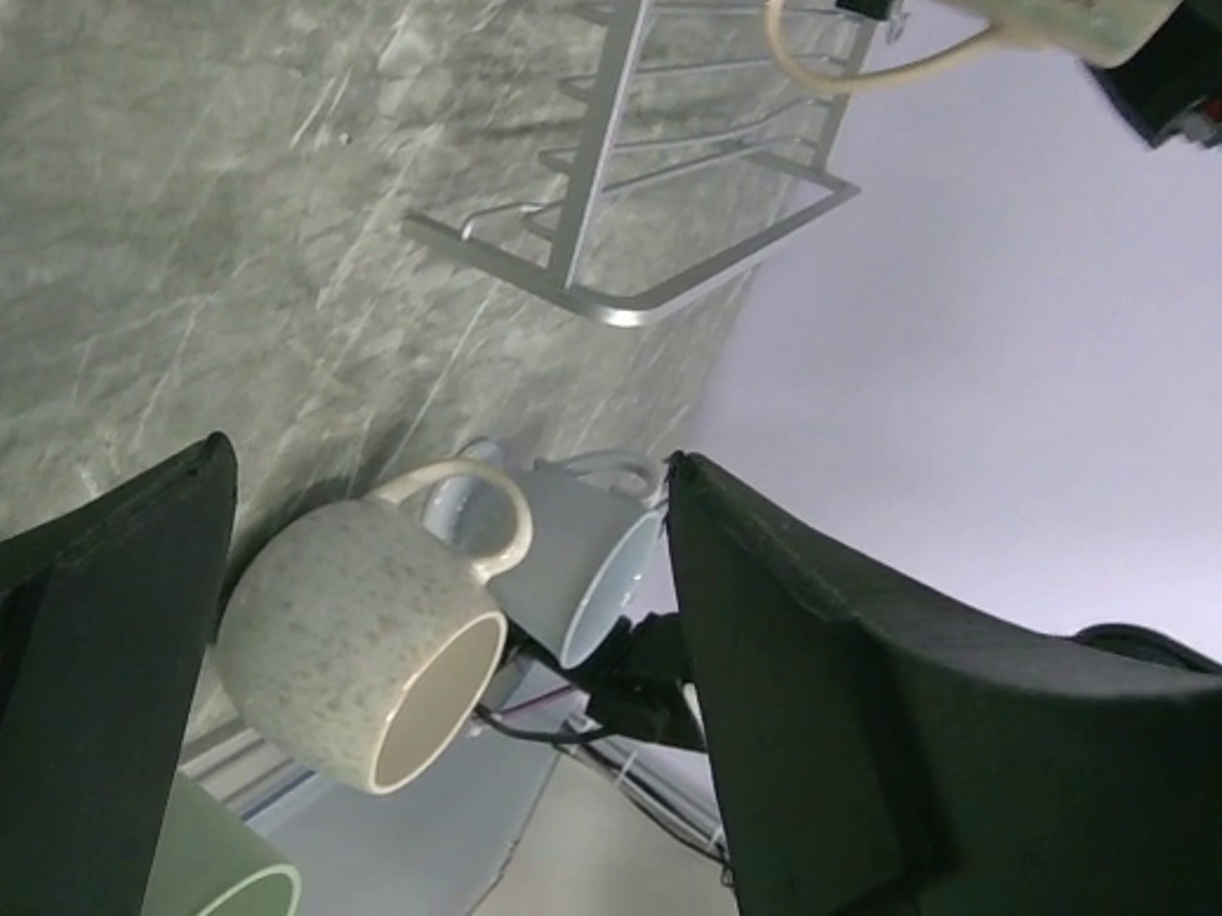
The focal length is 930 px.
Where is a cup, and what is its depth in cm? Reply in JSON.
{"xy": [361, 634], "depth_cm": 30.9}
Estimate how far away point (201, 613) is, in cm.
13.3
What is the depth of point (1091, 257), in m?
0.737
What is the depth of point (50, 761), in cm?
8.7
